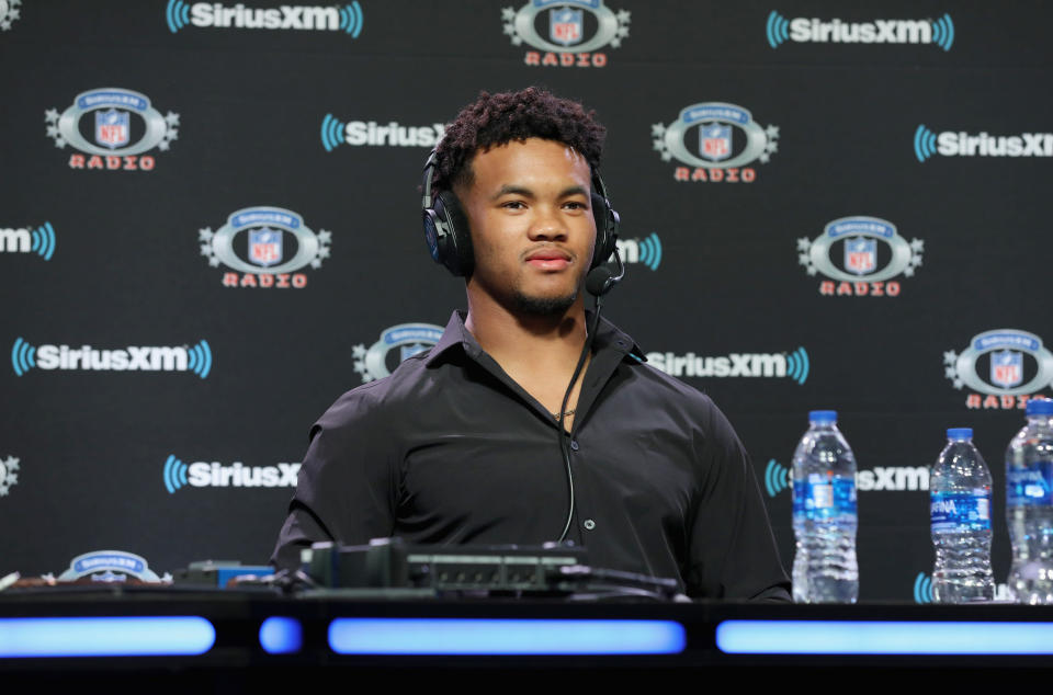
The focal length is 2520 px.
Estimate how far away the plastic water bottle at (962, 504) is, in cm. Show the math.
Endpoints: (960, 428), (963, 602)
Real span ≈ 39.2 cm
Apparent span = √((963 - 960)² + (602 - 428)²) = 174 px
Distance from the camera = focal length · real span / apparent span = 2520 · 39.2 / 174 = 567.7 cm
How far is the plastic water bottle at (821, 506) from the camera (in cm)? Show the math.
Endpoints: (825, 410), (824, 602)
Real span ≈ 38.8 cm
Apparent span = √((825 - 824)² + (602 - 410)²) = 192 px
Distance from the camera = focal length · real span / apparent span = 2520 · 38.8 / 192 = 509.2 cm
